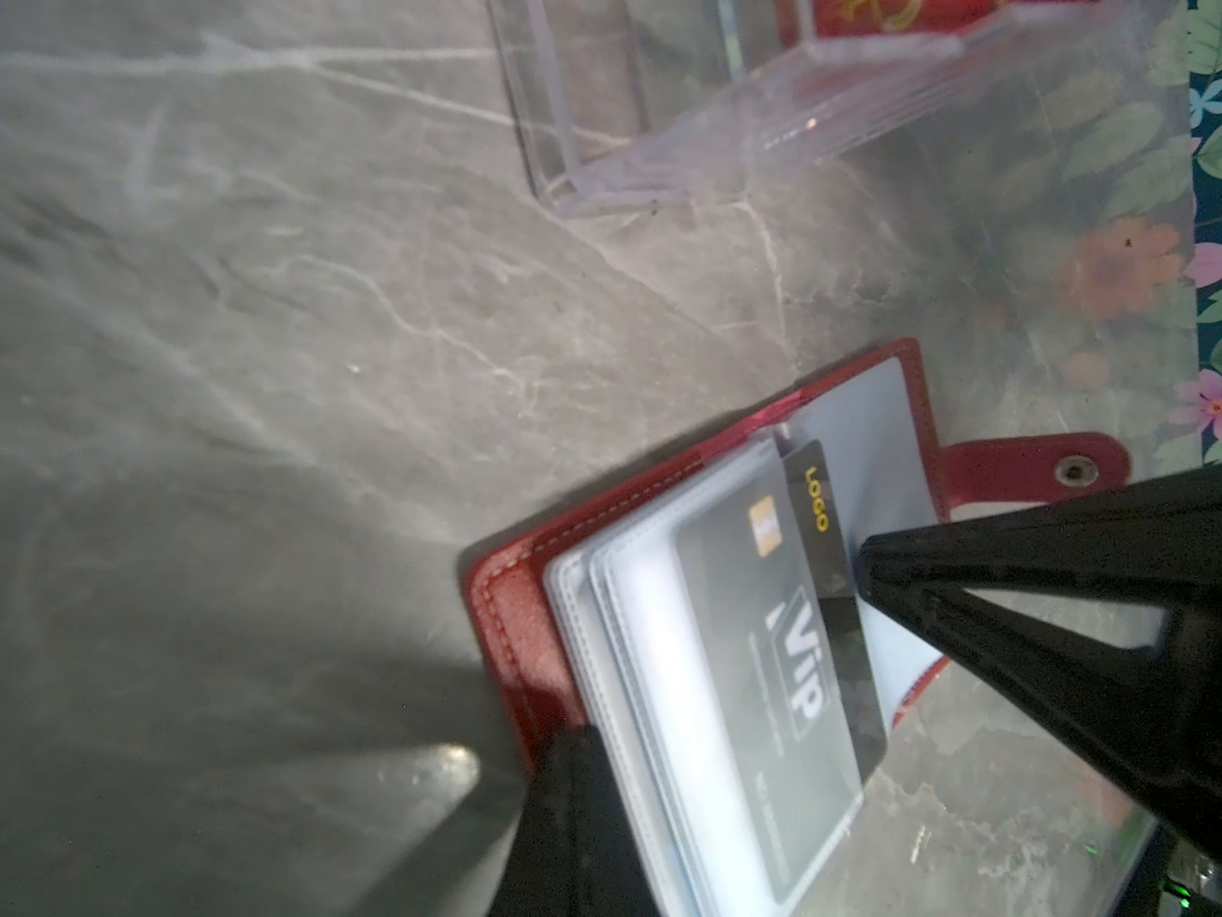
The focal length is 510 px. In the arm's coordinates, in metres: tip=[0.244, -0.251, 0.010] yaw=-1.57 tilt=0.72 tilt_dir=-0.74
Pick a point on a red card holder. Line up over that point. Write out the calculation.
Red card holder: at (995, 469)
Where the gripper would land: (561, 746)
Error right in the image ≈ 0.150 m
Error up in the image ≈ 0.051 m
Image right, in the arm's axes = (cos(yaw), sin(yaw)) = (cos(-1.57), sin(-1.57)) = (0.001, -1.000)
Image up, in the arm's axes = (-sin(yaw), cos(yaw)) = (1.000, 0.001)
Move = error right × image right + error up × image up = 0.150 × (0.001, -1.000) + 0.051 × (1.000, 0.001) = (0.051, -0.150) m
New position = tip + move = (0.244, -0.251) + (0.051, -0.150) = (0.295, -0.401) m
Length of the move = √(0.051² + (-0.150)²) = 0.158 m
Lined up before moving (within 0.02 m)? 0.158 ≥ 0.02, so no
